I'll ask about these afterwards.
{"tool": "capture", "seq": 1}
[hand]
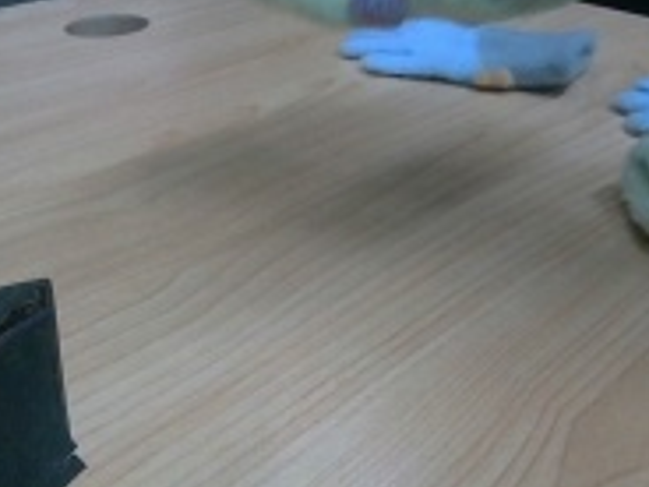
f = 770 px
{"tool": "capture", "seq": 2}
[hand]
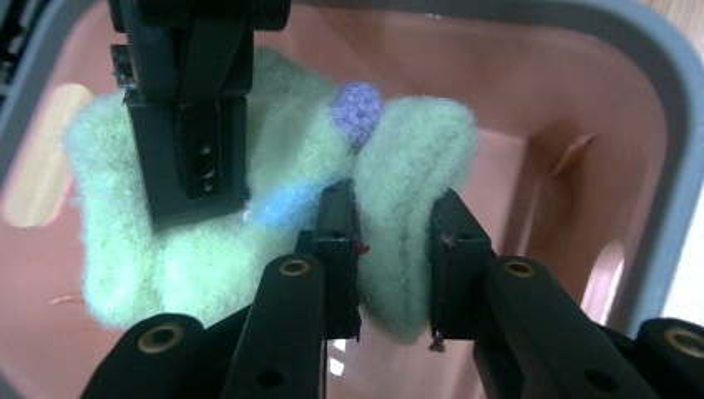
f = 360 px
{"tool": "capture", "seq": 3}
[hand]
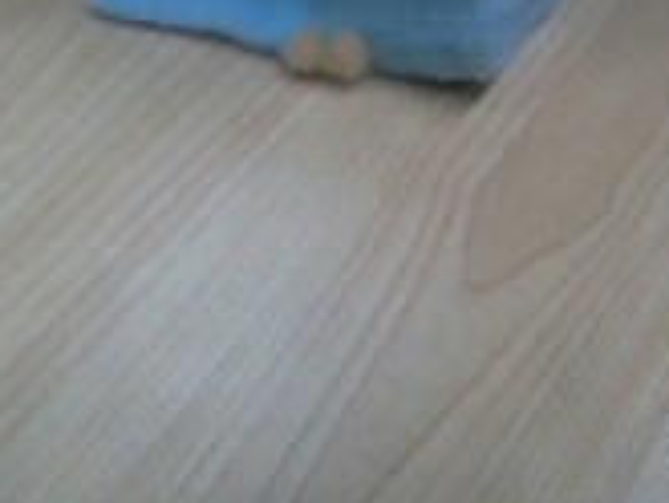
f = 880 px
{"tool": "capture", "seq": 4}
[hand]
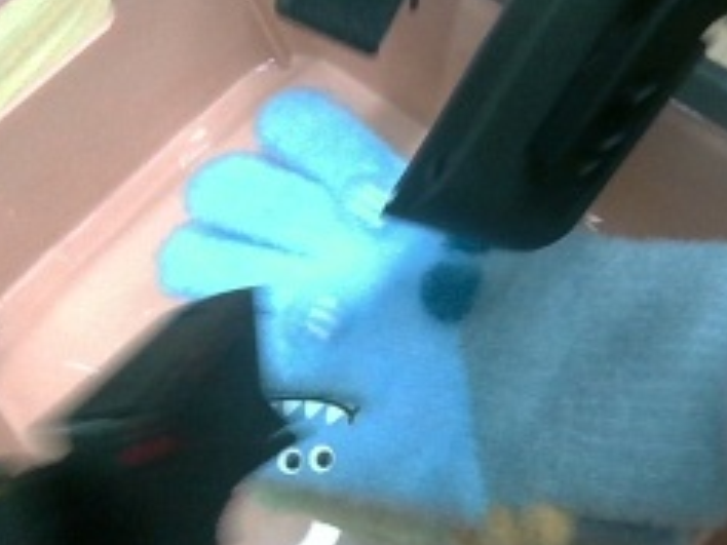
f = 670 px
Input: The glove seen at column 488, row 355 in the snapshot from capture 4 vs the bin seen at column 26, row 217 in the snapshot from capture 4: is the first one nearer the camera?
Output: yes
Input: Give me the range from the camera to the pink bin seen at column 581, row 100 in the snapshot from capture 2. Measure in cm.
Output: 11.3 centimeters
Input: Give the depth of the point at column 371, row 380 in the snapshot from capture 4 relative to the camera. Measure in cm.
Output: 13.7 centimeters
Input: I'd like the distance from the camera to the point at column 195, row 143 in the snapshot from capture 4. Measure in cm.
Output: 27.5 centimeters
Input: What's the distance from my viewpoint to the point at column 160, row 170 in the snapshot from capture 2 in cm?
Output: 8.3 centimeters
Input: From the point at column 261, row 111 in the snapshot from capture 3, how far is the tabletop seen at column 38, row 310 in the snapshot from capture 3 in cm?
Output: 6.6 centimeters
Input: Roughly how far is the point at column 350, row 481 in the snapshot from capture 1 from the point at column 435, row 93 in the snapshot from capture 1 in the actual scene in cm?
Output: 24.5 centimeters
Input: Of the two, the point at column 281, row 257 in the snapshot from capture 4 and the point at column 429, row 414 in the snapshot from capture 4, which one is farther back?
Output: the point at column 281, row 257 in the snapshot from capture 4
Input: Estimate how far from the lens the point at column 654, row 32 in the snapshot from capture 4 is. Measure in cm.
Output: 7.1 centimeters
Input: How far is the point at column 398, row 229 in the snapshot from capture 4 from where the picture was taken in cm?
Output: 14.9 centimeters
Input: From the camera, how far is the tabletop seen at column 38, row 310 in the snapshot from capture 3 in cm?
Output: 15.6 centimeters
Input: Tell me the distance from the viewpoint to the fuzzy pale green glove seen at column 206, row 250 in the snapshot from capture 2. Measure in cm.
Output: 9.7 centimeters
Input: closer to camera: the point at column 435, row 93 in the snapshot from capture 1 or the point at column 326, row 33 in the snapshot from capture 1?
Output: the point at column 435, row 93 in the snapshot from capture 1
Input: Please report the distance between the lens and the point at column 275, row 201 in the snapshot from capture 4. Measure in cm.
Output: 15.8 centimeters
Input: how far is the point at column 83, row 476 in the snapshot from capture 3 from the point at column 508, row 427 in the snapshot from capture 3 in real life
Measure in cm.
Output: 6.8 centimeters
